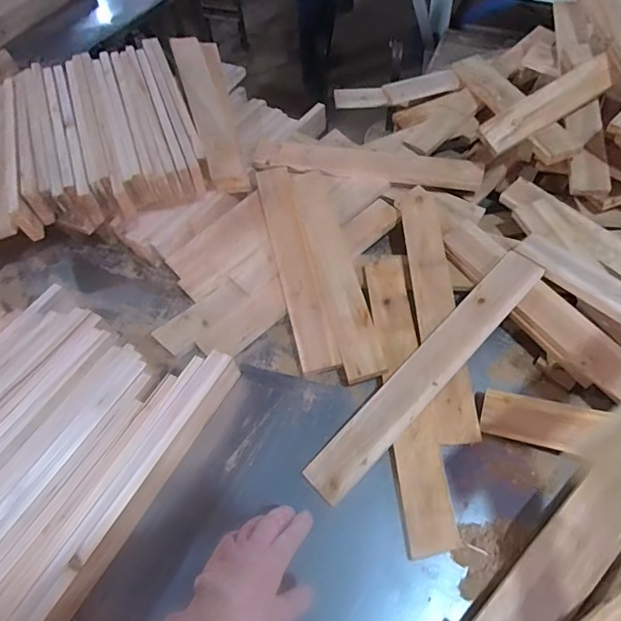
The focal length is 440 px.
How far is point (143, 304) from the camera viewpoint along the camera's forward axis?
2.969 ft

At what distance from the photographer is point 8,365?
2.506ft

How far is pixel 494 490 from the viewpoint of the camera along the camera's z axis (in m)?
0.636

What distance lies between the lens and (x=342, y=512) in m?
0.637

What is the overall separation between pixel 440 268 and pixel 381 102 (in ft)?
2.138

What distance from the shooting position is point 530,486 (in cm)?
63.3

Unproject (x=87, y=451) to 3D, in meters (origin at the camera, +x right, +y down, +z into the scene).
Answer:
(-0.318, 0.205, 0.660)

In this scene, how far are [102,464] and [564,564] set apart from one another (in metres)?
0.641

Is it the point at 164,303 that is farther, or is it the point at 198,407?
the point at 164,303

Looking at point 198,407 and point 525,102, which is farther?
point 525,102

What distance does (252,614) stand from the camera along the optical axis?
0.438 meters

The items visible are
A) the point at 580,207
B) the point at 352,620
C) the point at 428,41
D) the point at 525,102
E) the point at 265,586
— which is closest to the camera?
the point at 265,586

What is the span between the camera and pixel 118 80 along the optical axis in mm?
1034

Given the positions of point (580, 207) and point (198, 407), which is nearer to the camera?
point (198, 407)

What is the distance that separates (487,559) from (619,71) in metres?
0.916

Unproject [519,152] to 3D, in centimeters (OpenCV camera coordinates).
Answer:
(46.6, -34.9, 93.0)

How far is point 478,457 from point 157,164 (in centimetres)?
77.8

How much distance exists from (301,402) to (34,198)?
598mm

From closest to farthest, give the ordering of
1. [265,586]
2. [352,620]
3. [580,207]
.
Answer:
1. [265,586]
2. [352,620]
3. [580,207]

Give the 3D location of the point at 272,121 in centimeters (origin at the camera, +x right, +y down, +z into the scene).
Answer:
(-8.7, -46.6, 109.1)

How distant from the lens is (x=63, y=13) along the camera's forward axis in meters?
1.749

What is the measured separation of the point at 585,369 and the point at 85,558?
2.498 feet

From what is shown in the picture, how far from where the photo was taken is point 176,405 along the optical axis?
26.82 inches
